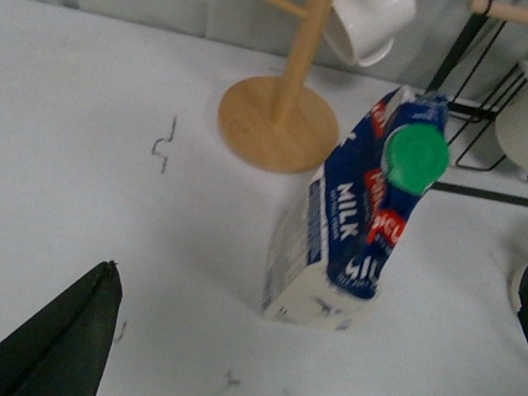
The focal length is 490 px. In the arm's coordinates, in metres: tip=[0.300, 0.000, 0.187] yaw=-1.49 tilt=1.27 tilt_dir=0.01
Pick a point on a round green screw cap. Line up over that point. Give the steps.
Round green screw cap: pixel (418, 150)
Going straight down, the gripper lands: below the picture
Gap right in the picture ≈ 0.085 m
Gap up in the picture ≈ 0.116 m
Picture right, in the arm's axes = (cos(yaw), sin(yaw)) = (cos(-1.49), sin(-1.49)) = (0.081, -0.997)
Picture up, in the arm's axes = (-sin(yaw), cos(yaw)) = (0.997, 0.081)
Move = gap right × picture right + gap up × picture up = 0.085 × (0.081, -0.997) + 0.116 × (0.997, 0.081) = (0.123, -0.075) m
Target = tip + move = (0.300, 0.000) + (0.123, -0.075) = (0.423, -0.075) m
Length of the move = √(0.123² + (-0.075)²) = 0.144 m
Already lined up (within 0.02 m)? 0.144 ≥ 0.02, so no
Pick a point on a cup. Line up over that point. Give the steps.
Cup: pixel (373, 3)
Going straight down, the gripper lands: below the picture
Gap right in the picture ≈ 0.104 m
Gap up in the picture ≈ 0.315 m
Picture right, in the arm's axes = (cos(yaw), sin(yaw)) = (cos(-1.49), sin(-1.49)) = (0.081, -0.997)
Picture up, in the arm's axes = (-sin(yaw), cos(yaw)) = (0.997, 0.081)
Move = gap right × picture right + gap up × picture up = 0.104 × (0.081, -0.997) + 0.315 × (0.997, 0.081) = (0.322, -0.078) m
Target = tip + move = (0.300, 0.000) + (0.322, -0.078) = (0.622, -0.078) m
Length of the move = √(0.322² + (-0.078)²) = 0.331 m
Already lined up (within 0.02 m)? 0.331 ≥ 0.02, so no
